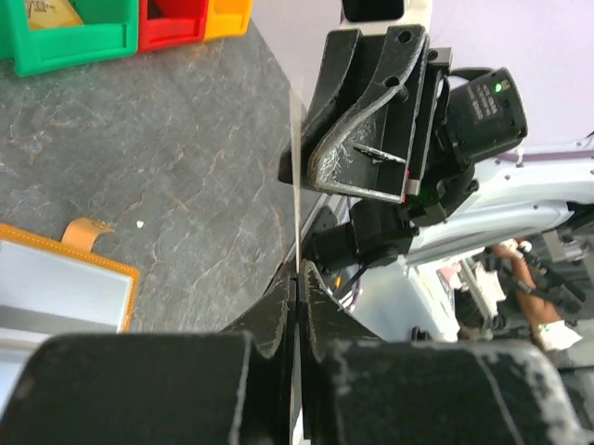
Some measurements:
The distance between the camera and the point at (174,202) comes out to 366mm.
Measured point to point, the point at (480,96) and the point at (270,119) are 370mm apart.
The camera sees the point at (54,195) at a depth of 274mm.
Between the point at (270,119) and the point at (402,414), the nearer to the camera turns out to be the point at (402,414).
From the camera's viewpoint, the closer of the point at (480,96) and the point at (162,39) is the point at (480,96).
From where the picture was taken, the point at (286,165) is about 161mm away.
